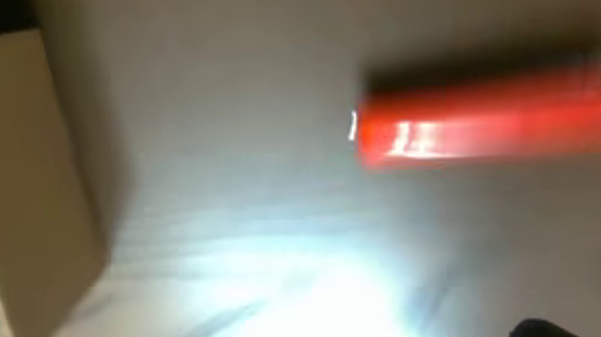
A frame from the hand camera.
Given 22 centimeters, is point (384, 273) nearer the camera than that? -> No.
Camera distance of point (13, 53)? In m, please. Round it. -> Close to 0.29 meters.
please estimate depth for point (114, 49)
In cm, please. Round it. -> I'd estimate 32 centimeters.
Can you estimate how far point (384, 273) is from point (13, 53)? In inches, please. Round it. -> About 8 inches.
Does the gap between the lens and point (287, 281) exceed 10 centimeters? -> Yes.
